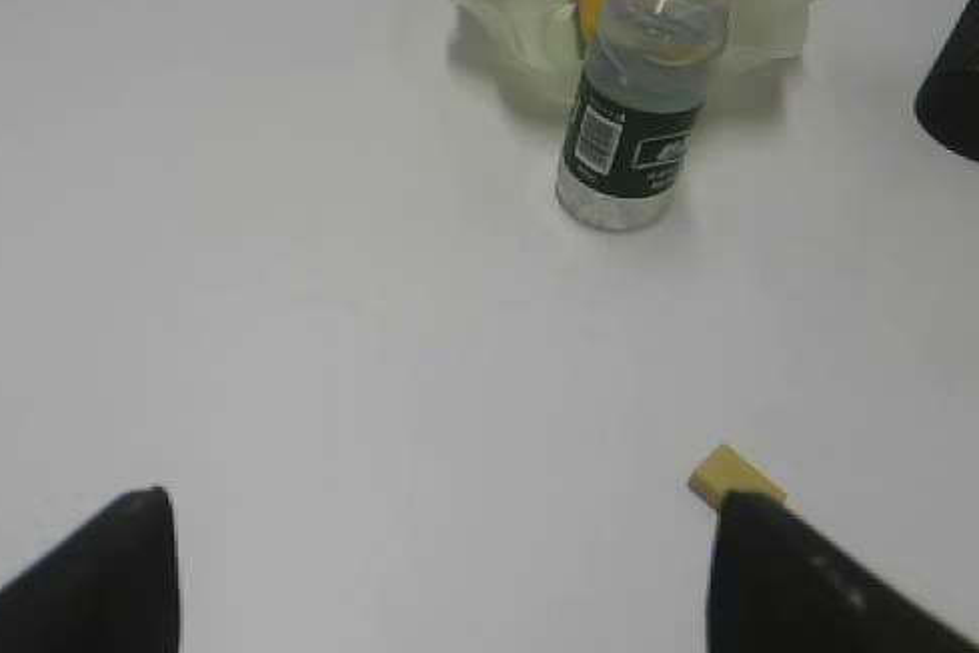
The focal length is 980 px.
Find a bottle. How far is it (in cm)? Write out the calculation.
Pixel: (655, 43)
Edge pixels: (597, 23), (713, 62)
Apparent span = √((713 − 597)² + (62 − 23)²) = 122 px
Actual span ≈ 5.2 cm
Distance = focal length × actual span / apparent span = 980 × 5.2 / 122 = 41.8 cm
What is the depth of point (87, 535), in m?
0.103
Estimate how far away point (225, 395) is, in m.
0.409
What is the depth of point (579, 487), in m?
0.391
